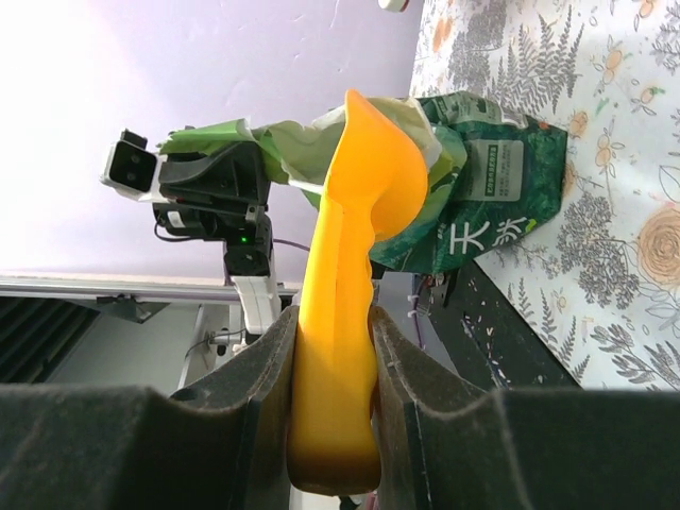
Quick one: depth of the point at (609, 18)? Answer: It's 0.267 m away.
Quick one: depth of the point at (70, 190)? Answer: It's 0.826 m away.
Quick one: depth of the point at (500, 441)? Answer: It's 0.035 m away.
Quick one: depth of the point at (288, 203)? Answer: It's 0.872 m away.
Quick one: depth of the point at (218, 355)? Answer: It's 1.064 m away.
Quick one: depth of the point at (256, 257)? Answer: It's 0.532 m away.
